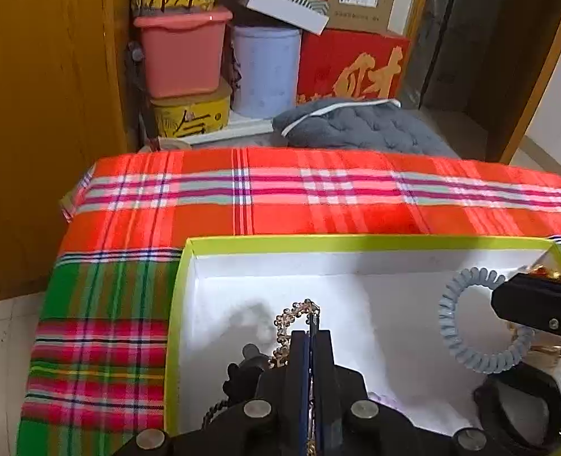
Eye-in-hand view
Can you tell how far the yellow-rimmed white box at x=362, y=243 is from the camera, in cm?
20.3cm from the camera.

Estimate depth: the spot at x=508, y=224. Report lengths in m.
Approximately 0.278m.

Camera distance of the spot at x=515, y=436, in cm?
Depth: 12.4cm.

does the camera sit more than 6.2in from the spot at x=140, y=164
Yes.

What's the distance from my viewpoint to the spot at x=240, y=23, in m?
0.769m, roughly.

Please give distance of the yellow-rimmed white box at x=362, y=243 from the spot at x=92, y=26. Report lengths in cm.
50.0cm

